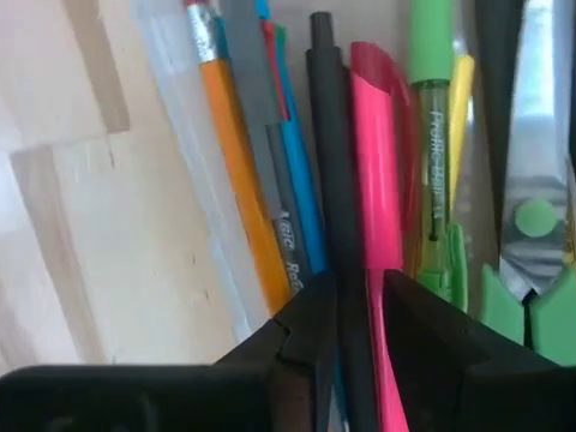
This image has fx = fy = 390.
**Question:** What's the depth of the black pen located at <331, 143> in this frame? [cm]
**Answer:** 10.6 cm

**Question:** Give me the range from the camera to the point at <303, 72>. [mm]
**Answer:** 117 mm

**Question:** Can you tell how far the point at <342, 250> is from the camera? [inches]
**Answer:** 4.3 in

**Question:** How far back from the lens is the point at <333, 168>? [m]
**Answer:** 0.107 m

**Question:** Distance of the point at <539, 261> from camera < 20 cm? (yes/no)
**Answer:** yes

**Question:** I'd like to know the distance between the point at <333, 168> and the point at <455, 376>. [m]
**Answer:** 0.062 m

